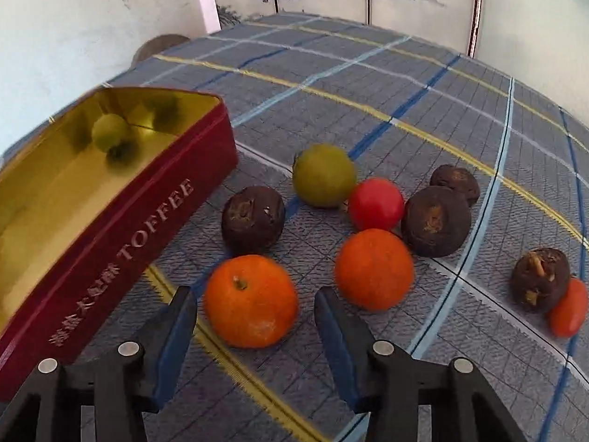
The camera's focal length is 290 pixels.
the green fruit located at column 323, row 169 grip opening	0.04 m
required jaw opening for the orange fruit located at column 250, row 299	0.04 m
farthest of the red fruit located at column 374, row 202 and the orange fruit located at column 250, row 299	The red fruit
